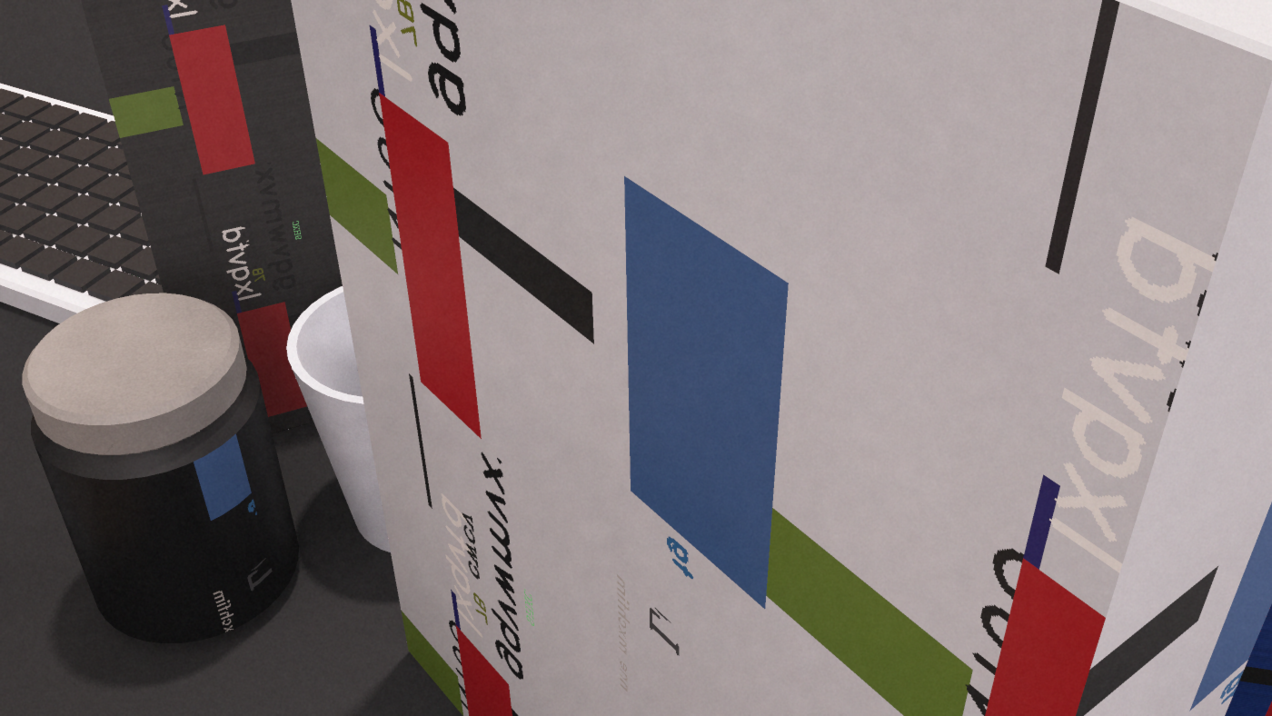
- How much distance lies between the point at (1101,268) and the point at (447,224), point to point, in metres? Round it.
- 0.16m.
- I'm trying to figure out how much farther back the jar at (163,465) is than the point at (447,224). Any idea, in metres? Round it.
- 0.11m.
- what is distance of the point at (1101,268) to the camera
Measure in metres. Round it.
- 0.15m.
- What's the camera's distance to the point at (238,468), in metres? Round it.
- 0.40m.
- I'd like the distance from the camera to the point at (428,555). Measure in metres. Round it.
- 0.37m.
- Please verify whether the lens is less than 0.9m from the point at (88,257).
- Yes.
